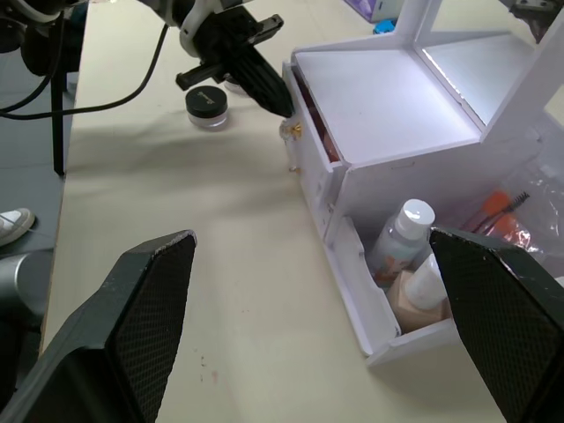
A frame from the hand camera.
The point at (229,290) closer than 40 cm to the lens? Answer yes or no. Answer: yes
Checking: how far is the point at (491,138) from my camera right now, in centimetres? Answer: 26
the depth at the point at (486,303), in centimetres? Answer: 8
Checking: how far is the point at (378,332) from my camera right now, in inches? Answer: 10
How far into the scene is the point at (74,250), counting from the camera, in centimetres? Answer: 33
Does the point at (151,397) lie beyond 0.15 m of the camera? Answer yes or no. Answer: no
